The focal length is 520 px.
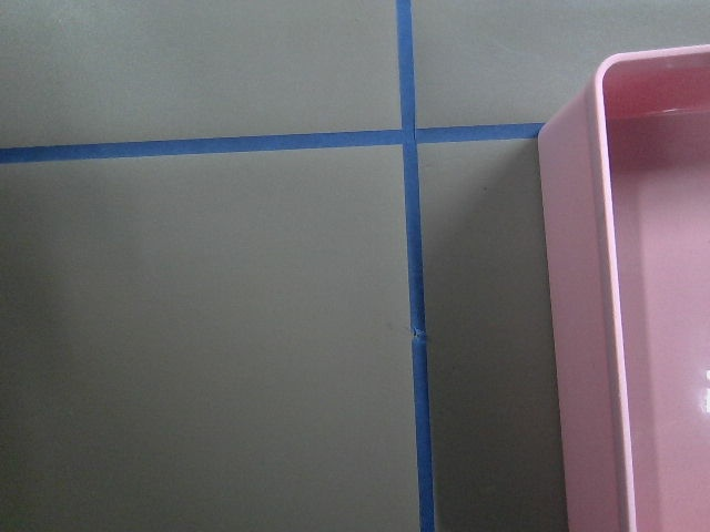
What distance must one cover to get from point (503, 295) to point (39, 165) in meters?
0.327

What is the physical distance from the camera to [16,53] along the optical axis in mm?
345

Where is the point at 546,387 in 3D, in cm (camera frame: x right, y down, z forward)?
(13.2, 8.2, 35.8)

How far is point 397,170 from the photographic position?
1.154ft

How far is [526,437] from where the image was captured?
359mm

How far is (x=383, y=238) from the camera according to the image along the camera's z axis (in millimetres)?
353

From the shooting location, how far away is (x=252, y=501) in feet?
1.173

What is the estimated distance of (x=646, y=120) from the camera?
0.350 meters

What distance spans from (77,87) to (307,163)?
163mm

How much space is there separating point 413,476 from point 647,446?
6.43 inches

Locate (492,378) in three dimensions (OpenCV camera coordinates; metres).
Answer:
(0.094, 0.076, 0.357)

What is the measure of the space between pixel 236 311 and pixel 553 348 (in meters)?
0.219

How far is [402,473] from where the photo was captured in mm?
358

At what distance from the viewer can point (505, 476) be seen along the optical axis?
1.180 ft

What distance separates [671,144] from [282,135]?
265mm

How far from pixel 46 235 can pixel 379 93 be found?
246 mm

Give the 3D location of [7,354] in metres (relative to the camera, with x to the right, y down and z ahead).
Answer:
(-0.239, 0.058, 0.352)

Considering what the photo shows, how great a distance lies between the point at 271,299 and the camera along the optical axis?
353 millimetres
